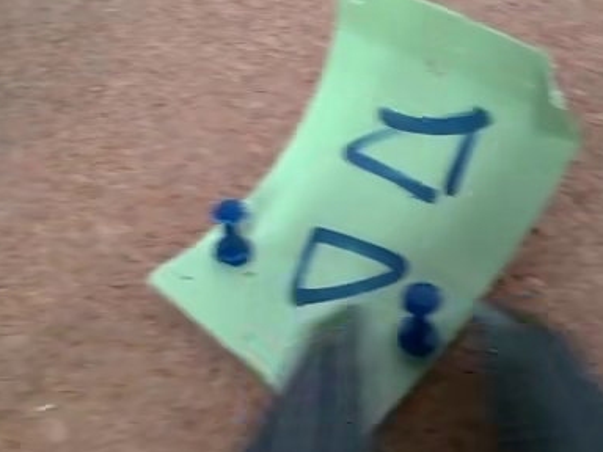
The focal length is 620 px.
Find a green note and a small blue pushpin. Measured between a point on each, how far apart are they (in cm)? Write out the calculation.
Green note: at (432, 148), depth: about 11.8 cm
Small blue pushpin: at (421, 297), depth: about 10.1 cm
Offset across the image: about 2.9 cm
Depth offset = 11.8 - 10.1 = 1.7 cm
Distance = sqrt(offset across the image^2 + depth offset^2) = sqrt(2.9^2 + 1.7^2) = 3.4 cm
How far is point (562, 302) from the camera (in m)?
0.111
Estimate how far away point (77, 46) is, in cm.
16.0
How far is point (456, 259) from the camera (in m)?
0.116
